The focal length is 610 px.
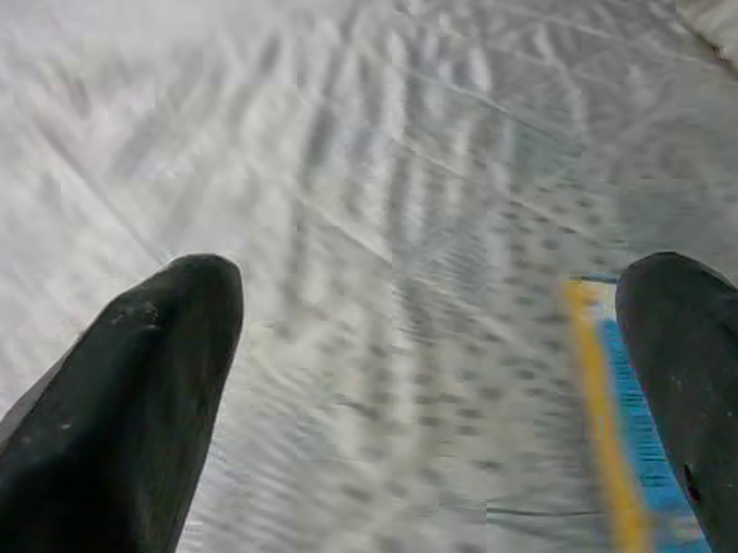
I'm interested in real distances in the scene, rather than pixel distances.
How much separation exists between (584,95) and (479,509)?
1.201 ft

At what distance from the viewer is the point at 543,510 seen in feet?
0.778

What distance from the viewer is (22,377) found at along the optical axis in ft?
1.017

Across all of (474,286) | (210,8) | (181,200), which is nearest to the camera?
(474,286)

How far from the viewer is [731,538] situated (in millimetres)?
71

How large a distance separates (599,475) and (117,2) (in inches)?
30.66

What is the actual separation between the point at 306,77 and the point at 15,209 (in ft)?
0.848

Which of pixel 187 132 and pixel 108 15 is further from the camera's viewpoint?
pixel 108 15

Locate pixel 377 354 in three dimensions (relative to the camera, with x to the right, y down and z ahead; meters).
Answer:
(0.004, 0.038, 0.301)

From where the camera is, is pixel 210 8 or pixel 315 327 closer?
pixel 315 327

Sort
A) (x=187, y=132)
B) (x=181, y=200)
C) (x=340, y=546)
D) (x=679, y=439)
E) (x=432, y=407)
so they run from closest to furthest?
(x=679, y=439), (x=340, y=546), (x=432, y=407), (x=181, y=200), (x=187, y=132)

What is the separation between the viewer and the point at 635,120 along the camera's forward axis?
0.447 meters

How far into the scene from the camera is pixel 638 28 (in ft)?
1.870

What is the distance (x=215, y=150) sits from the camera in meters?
0.457

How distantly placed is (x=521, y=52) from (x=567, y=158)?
18.5cm

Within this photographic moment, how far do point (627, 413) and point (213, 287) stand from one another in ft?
0.744

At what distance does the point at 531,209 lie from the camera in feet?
1.232

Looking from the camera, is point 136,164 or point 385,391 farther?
point 136,164

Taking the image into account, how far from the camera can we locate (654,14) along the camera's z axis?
594mm

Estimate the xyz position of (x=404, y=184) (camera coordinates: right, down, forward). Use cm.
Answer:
(2.4, -6.3, 40.6)

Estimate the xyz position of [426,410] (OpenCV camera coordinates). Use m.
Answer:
(0.026, 0.061, 0.275)

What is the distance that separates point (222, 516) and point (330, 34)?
50.2 cm

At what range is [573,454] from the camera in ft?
0.831
